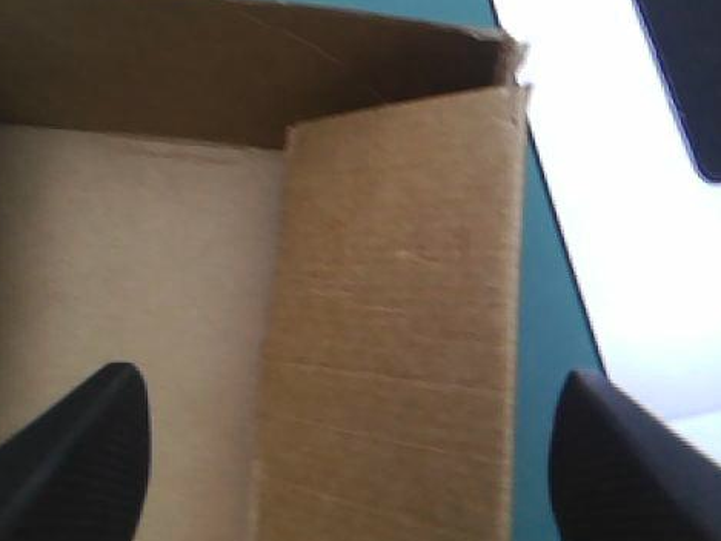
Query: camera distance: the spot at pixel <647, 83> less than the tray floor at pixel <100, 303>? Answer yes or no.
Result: No
